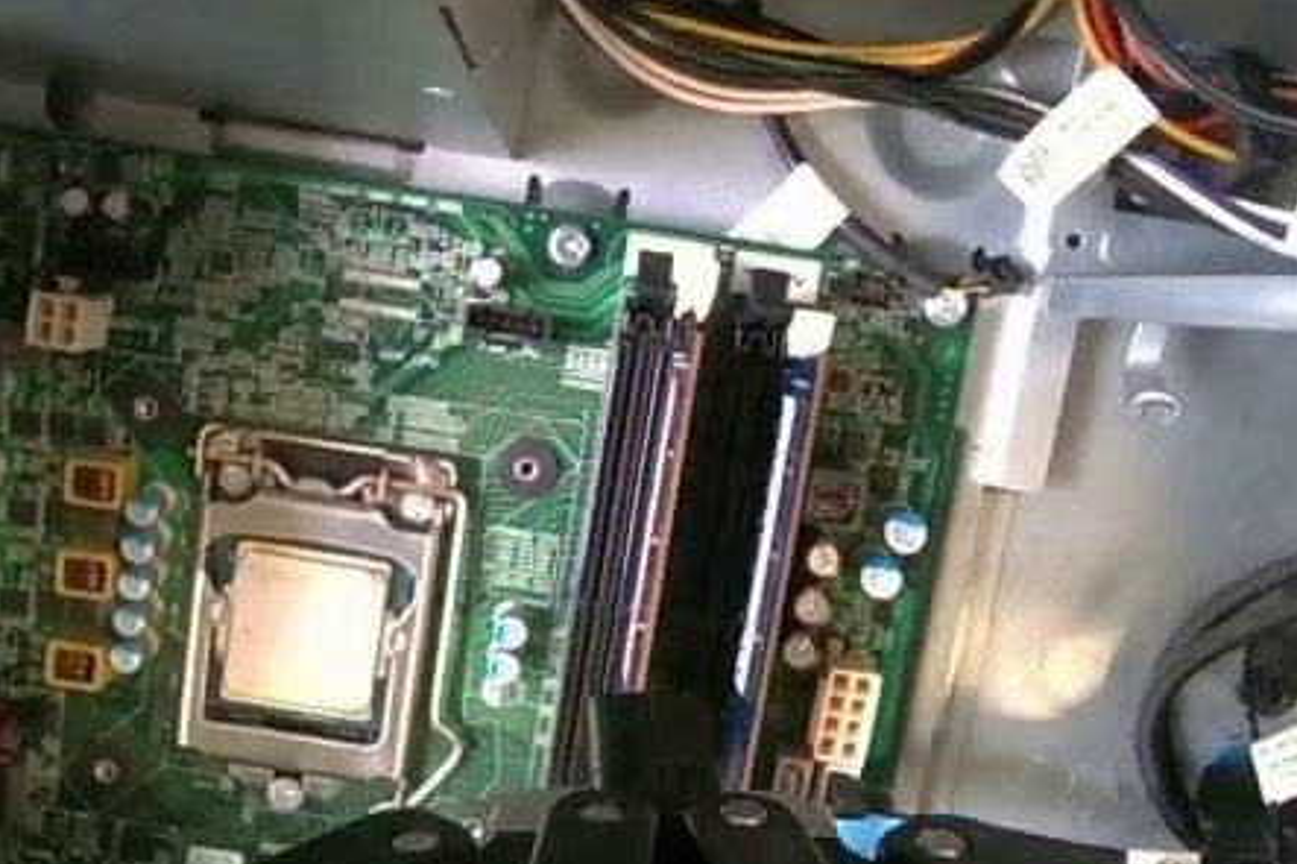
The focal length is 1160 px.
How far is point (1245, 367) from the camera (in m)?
0.238
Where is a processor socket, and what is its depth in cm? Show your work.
Location: (332, 546)
Edges: (296, 770), (337, 445)
Apparent span = √((337 - 296)² + (770 - 445)²) = 328 px
Real span ≈ 6.5 cm
Depth = focal length · real span / apparent span = 1160 · 6.5 / 328 = 23.0 cm
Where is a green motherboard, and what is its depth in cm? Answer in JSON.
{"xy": [182, 467], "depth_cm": 22.6}
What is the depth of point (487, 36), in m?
0.144
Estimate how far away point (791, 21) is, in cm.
22.3
